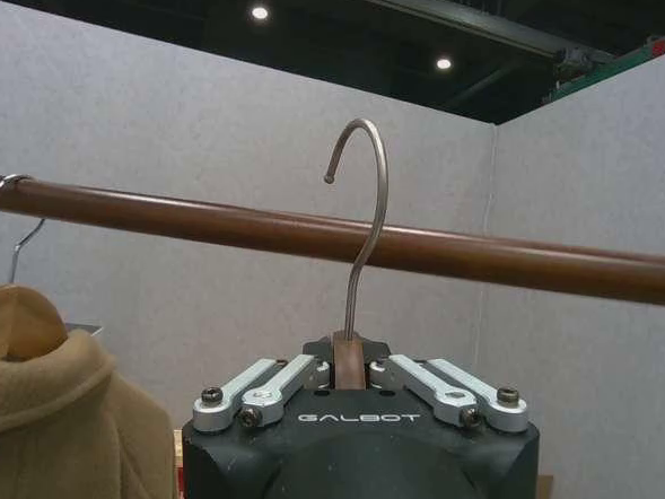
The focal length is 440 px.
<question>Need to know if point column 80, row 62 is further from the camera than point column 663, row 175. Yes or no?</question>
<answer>yes</answer>
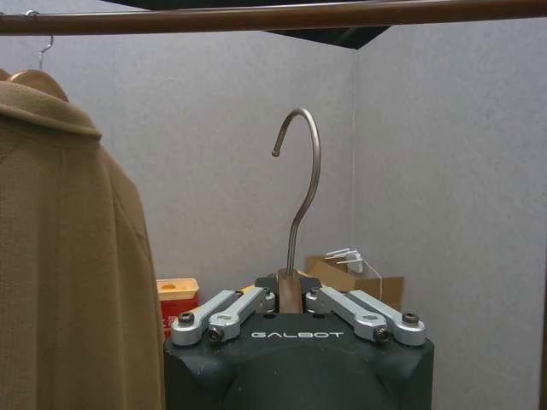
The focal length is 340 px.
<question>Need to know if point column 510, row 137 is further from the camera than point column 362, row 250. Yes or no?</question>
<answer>no</answer>
